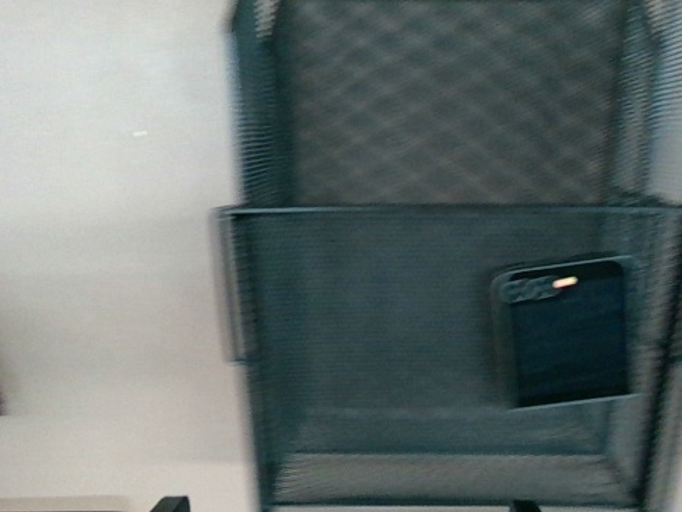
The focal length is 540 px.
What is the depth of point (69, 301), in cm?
43.9
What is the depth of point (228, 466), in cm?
48.6
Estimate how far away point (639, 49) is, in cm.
35.7
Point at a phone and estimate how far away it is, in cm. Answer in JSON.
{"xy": [559, 314], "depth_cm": 29.1}
